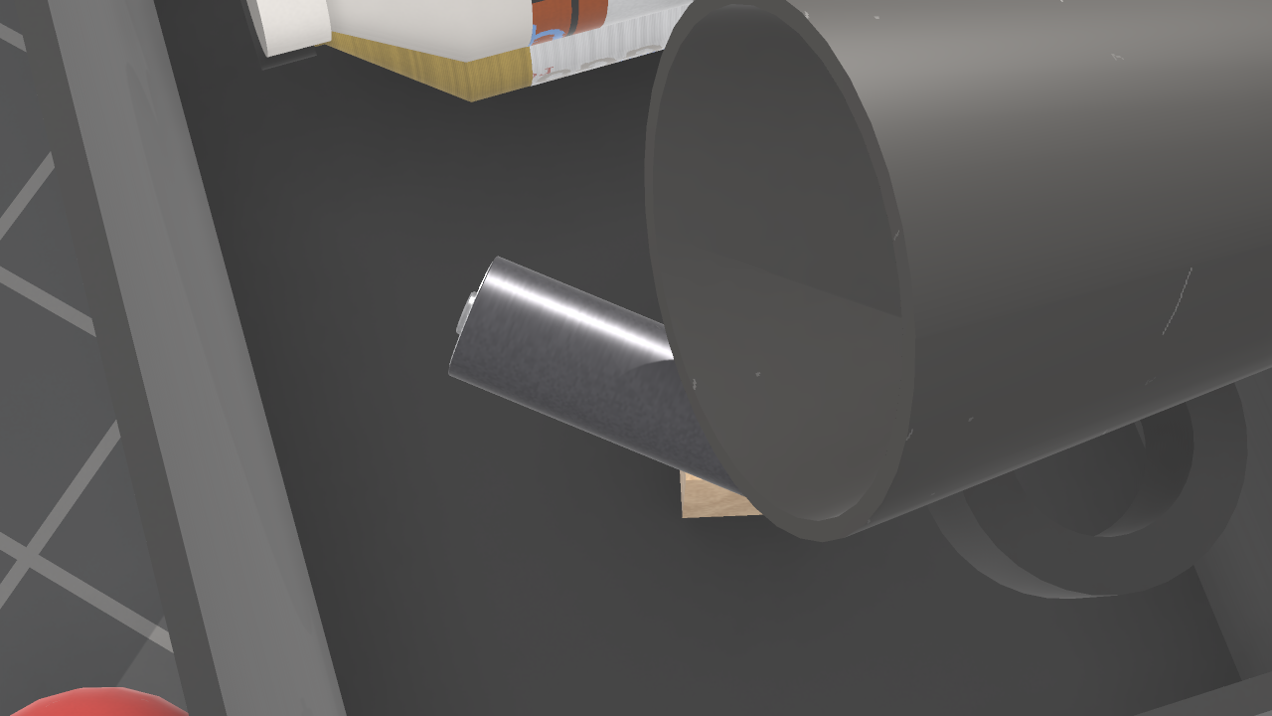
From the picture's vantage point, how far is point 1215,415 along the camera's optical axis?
1.165ft

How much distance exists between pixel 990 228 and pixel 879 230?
0.238ft

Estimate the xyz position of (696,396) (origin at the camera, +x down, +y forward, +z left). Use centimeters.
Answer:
(0.6, 33.1, -0.9)

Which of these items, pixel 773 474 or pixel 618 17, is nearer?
pixel 773 474

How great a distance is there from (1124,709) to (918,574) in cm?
5.4

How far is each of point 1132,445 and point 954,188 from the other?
0.246 meters

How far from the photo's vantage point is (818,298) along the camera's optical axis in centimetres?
34.0

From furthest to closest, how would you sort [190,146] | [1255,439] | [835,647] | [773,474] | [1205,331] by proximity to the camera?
[190,146], [835,647], [1255,439], [773,474], [1205,331]

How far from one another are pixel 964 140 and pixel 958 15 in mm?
24

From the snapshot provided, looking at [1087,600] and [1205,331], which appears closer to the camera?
[1205,331]

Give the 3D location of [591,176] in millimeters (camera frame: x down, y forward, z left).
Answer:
(-44, 524, 11)

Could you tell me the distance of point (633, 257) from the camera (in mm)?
517

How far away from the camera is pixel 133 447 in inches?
10.69

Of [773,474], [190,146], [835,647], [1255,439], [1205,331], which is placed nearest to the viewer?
[1205,331]

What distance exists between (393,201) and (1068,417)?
26.1 cm

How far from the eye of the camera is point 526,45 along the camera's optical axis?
0.441 metres

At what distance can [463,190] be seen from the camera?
0.523 m

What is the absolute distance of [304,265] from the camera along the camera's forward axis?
51.5 centimetres

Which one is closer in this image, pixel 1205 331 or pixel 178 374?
pixel 1205 331

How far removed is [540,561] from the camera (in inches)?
19.31

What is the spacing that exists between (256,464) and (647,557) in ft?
0.335

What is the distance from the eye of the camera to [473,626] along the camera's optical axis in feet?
1.591

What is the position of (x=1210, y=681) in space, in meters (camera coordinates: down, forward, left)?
(0.072, 0.482, -0.127)
